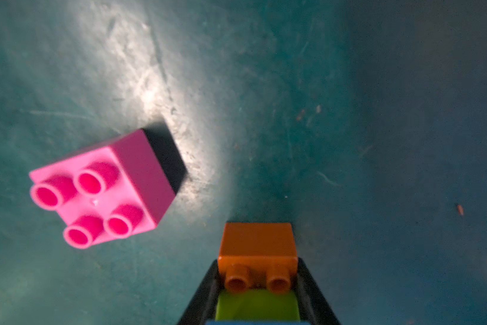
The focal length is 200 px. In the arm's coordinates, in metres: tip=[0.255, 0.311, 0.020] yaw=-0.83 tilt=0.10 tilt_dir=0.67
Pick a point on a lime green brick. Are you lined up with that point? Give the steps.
Lime green brick: pixel (256, 305)
Going straight down, the gripper lands at: (261, 262)
Gap right in the image ≈ -0.004 m
Gap up in the image ≈ 0.010 m (measured parallel to the ground, though from here the point appears below the landing spot)
Image right, in the arm's axes = (cos(yaw), sin(yaw)) = (cos(-0.83), sin(-0.83)) = (0.675, -0.738)
Image up, in the arm's axes = (-sin(yaw), cos(yaw)) = (0.738, 0.675)
Move = gap right × image right + gap up × image up = -0.004 × (0.675, -0.738) + 0.010 × (0.738, 0.675) = (0.005, 0.010) m
Goal = tip + move = (0.255, 0.311) + (0.005, 0.010) = (0.260, 0.321) m
Length of the move = √(0.005² + 0.010²) = 0.011 m
Lined up (within 0.02 m)? 0.011 < 0.02, so yes
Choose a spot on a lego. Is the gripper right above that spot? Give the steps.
Lego: pixel (108, 191)
Going straight down, the gripper lands at: (261, 262)
Gap right in the image ≈ -0.054 m
Gap up in the image ≈ 0.049 m
Image right, in the arm's axes = (cos(yaw), sin(yaw)) = (cos(-0.83), sin(-0.83)) = (0.675, -0.738)
Image up, in the arm's axes = (-sin(yaw), cos(yaw)) = (0.738, 0.675)
Move = gap right × image right + gap up × image up = -0.054 × (0.675, -0.738) + 0.049 × (0.738, 0.675) = (0.000, 0.073) m
Goal = tip + move = (0.255, 0.311) + (0.000, 0.073) = (0.255, 0.384) m
Length of the move = √(0.000² + 0.073²) = 0.073 m
Lined up (within 0.02 m)? 0.073 ≥ 0.02, so no
